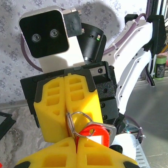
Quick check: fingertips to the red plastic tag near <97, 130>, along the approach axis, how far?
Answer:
1.0 centimetres
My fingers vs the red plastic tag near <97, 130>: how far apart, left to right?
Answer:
right: 1.4 centimetres
